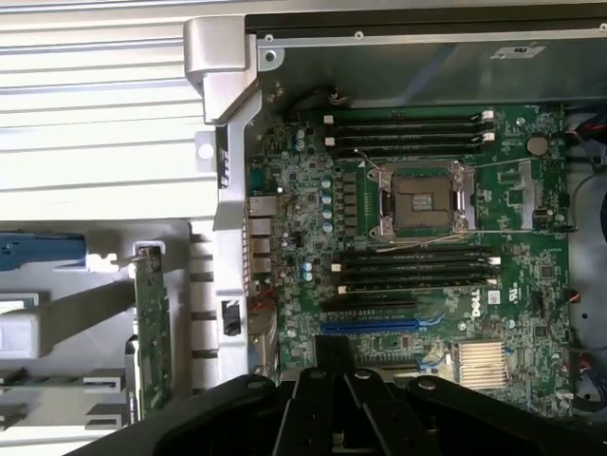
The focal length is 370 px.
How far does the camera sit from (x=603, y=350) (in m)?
0.363

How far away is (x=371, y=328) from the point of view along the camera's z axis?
35.3 cm

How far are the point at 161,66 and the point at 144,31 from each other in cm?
4.0

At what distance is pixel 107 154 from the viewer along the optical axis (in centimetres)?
37.9

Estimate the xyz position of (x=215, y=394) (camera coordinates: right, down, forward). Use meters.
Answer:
(-0.022, 0.042, 0.095)

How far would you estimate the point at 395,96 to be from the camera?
0.331 meters

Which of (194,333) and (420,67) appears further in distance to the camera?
(194,333)

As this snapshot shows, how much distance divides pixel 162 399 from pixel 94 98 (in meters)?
0.304

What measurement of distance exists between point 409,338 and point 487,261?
0.338 feet

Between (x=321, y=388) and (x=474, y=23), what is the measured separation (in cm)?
21.3

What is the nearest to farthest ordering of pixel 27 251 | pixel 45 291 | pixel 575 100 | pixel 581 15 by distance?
pixel 581 15
pixel 27 251
pixel 575 100
pixel 45 291

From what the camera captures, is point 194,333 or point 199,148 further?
point 194,333

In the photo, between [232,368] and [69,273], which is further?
[69,273]

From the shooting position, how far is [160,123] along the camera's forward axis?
377 millimetres

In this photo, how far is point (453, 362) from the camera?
35.8 cm

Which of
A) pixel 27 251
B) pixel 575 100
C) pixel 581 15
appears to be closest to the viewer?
pixel 581 15

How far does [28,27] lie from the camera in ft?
1.237

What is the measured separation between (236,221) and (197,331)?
0.212 meters

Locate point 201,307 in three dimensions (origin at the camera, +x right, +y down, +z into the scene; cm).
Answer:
(-10.3, 7.6, 37.9)

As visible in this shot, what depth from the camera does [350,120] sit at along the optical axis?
35.2 centimetres

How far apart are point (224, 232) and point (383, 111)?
22.2 centimetres

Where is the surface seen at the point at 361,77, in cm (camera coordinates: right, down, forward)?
(4.5, -11.9, 28.6)

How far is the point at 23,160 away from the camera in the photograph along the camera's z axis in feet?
1.250
